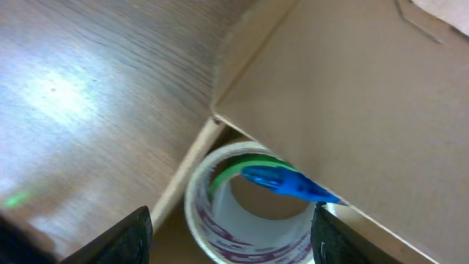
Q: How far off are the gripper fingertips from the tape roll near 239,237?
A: around 3.7in
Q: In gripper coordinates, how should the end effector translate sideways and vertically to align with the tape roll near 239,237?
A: 0.2in right / 3.0in down
